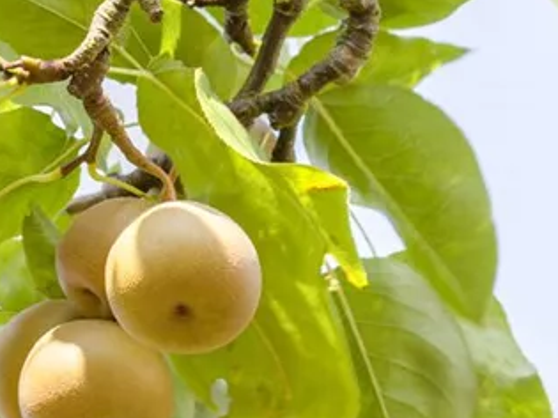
| the green leaf at (293,255) ↔ the pear at (185,278) distance | 3 inches |
| the pear at (185,278) depth | 41 inches |
| range to the green leaf at (293,255) | 44 inches |
